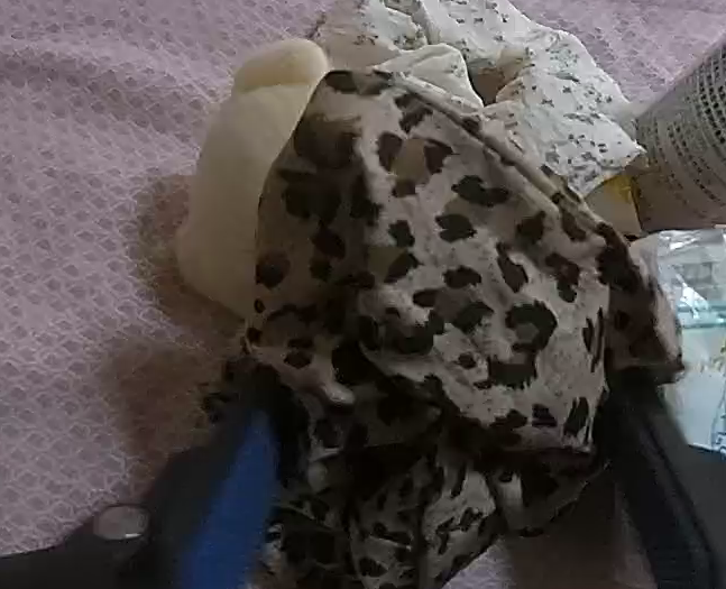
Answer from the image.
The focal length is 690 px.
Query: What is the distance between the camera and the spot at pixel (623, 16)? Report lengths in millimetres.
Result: Close to 239 millimetres.
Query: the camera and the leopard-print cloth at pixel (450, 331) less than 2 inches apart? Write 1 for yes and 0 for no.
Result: 0
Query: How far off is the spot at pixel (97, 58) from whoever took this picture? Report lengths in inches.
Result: About 6.5 inches from the camera.
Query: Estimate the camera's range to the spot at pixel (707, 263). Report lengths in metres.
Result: Approximately 0.130 metres.
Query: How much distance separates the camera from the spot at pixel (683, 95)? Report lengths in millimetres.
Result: About 166 millimetres from the camera.
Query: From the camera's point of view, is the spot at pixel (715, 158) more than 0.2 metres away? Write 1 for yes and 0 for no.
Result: 0
